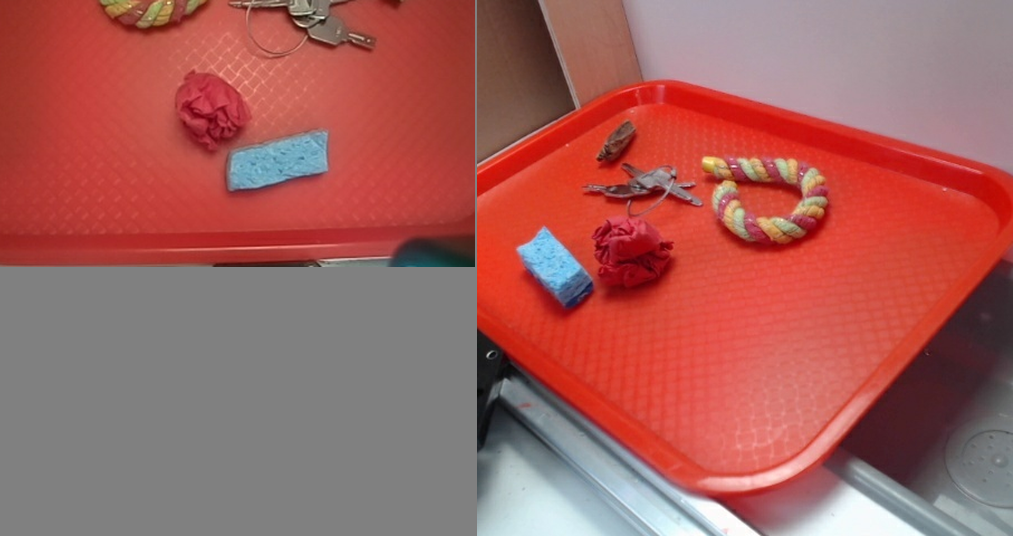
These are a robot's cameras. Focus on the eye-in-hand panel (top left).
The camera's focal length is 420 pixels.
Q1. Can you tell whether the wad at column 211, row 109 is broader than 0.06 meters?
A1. no

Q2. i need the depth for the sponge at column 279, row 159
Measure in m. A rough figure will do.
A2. roughly 0.27 meters

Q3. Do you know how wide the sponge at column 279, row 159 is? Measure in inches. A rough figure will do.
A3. roughly 1 inch

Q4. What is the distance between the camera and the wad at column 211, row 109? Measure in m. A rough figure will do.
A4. roughly 0.25 meters

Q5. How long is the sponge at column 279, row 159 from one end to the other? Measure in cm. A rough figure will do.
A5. roughly 7 centimeters

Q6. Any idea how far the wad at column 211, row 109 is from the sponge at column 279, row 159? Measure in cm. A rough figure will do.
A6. roughly 6 centimeters

